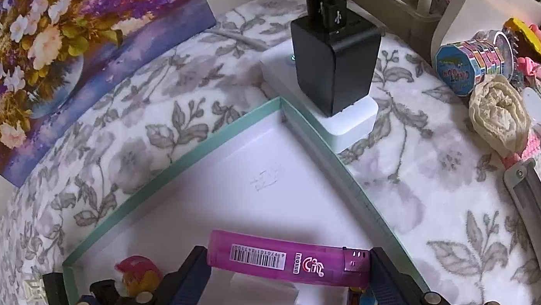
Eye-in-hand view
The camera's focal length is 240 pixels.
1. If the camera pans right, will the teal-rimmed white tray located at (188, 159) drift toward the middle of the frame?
No
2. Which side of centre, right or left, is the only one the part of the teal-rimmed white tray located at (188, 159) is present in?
Left
